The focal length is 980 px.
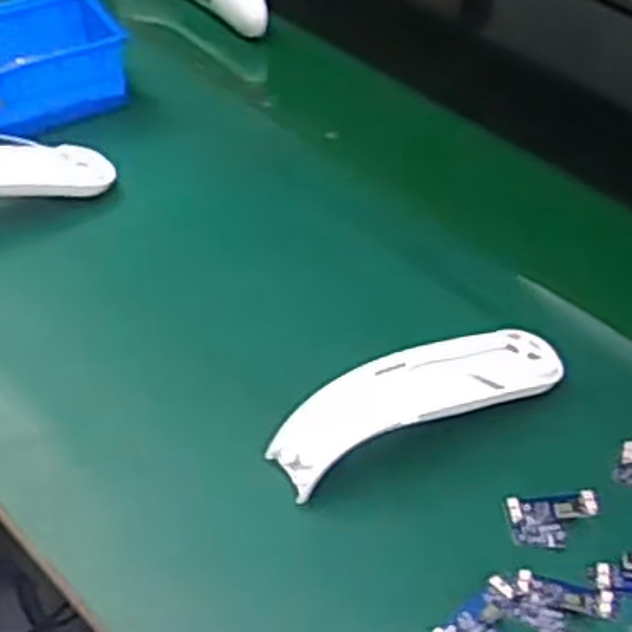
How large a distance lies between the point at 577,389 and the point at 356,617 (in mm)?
221

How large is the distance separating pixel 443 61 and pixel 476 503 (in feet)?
5.537

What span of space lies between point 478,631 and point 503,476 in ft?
0.355

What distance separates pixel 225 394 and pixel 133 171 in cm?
23.5

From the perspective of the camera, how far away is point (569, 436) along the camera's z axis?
0.626 m

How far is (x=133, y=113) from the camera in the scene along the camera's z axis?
2.866ft

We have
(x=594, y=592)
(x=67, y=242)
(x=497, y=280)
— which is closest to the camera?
(x=594, y=592)

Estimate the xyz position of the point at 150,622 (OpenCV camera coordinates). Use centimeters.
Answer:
(-9.1, 16.8, 52.9)

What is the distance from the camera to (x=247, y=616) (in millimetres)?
529

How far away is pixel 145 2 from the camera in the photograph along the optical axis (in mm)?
1067

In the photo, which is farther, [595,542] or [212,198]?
[212,198]

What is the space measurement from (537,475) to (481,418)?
4.9 centimetres

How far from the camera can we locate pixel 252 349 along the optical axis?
73.2 centimetres

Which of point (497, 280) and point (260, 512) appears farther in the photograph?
point (497, 280)

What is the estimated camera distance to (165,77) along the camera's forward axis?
948mm

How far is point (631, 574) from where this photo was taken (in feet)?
1.818

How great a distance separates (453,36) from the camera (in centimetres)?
208.3

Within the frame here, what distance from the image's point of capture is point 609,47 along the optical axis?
182.8 cm

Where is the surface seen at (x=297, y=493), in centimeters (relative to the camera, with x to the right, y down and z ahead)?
(-1.1, 10.8, 58.9)

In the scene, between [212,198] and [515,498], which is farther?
[212,198]

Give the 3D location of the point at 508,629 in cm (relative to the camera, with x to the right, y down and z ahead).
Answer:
(10.5, 17.1, 52.8)

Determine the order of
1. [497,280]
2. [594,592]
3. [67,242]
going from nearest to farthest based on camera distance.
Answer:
[594,592] → [497,280] → [67,242]

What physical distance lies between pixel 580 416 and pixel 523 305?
0.298ft
